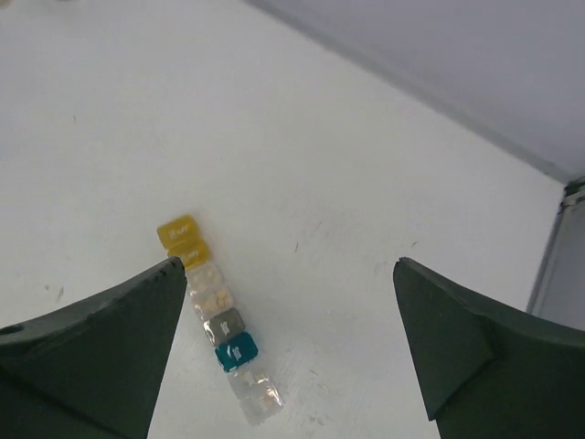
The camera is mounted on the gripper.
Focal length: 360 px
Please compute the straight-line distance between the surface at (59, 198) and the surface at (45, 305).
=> 12.2 cm
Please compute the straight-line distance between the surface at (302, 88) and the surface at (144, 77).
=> 21.1 cm
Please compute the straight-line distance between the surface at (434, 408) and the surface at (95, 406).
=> 9.4 cm
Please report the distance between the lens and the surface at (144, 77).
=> 46.9 cm
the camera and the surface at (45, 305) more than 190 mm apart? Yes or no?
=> yes
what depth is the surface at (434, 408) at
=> 10.8 cm
